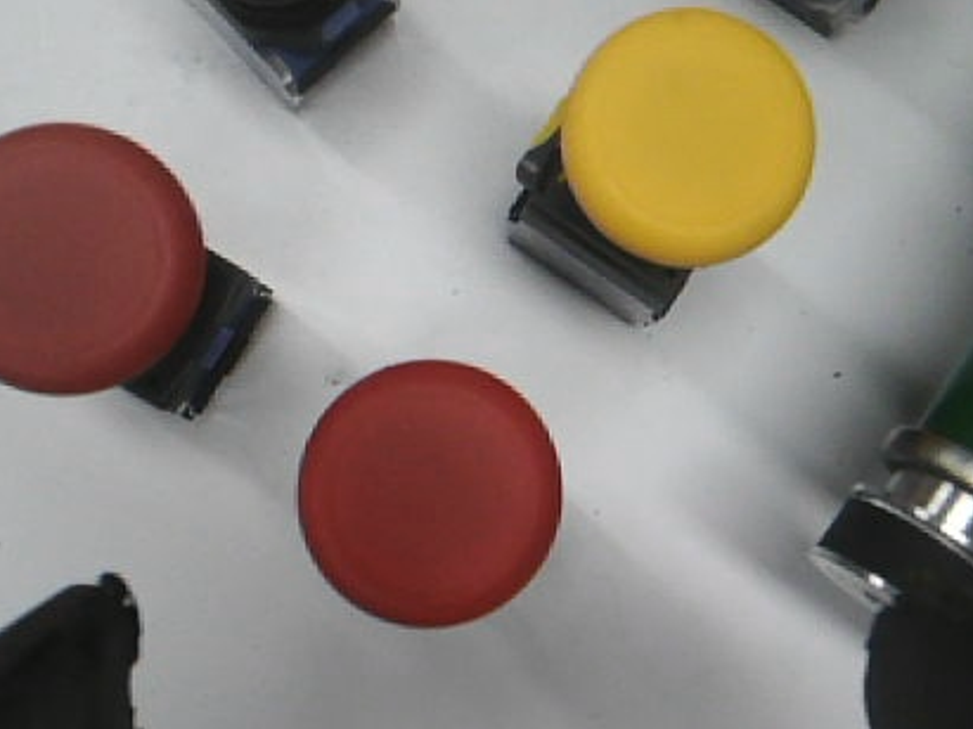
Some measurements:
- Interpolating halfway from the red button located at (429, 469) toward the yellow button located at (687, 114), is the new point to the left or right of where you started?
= right
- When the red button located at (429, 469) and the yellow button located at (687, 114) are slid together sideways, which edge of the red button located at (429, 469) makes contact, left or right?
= right
